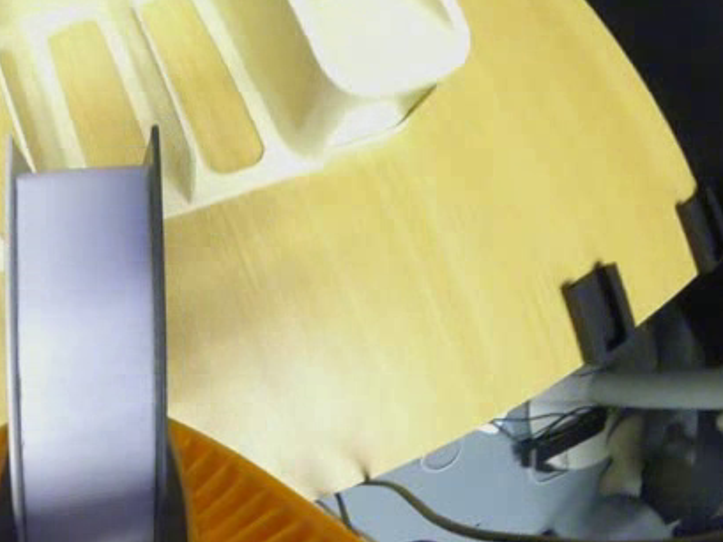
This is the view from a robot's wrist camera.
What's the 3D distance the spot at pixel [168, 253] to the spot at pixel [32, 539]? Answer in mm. 320 mm.
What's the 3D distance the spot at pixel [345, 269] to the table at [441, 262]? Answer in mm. 80 mm.
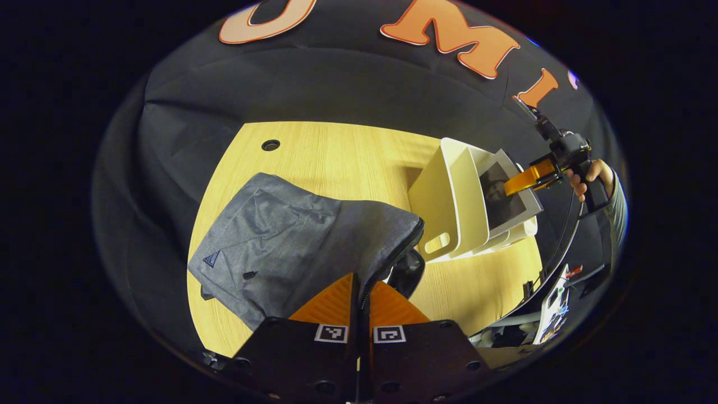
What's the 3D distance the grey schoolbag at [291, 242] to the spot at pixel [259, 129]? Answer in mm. 464 mm.
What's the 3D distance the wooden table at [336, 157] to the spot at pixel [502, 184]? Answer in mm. 429 mm.
